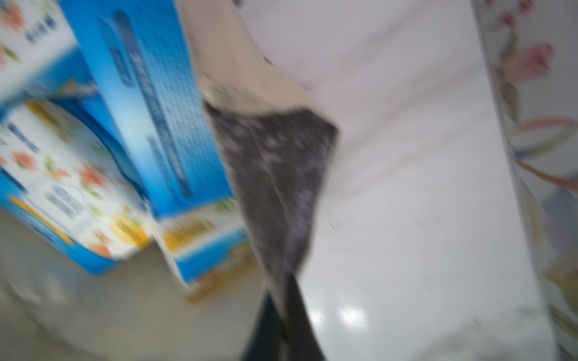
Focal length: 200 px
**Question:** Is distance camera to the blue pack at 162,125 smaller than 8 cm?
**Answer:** Nope

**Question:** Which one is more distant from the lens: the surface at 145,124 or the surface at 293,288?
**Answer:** The surface at 145,124

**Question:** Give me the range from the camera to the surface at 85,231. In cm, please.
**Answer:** About 17.2 cm

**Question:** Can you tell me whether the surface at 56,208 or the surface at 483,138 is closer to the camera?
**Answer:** The surface at 56,208

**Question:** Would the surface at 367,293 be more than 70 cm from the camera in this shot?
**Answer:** Nope

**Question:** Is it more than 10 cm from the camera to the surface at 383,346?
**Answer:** Yep

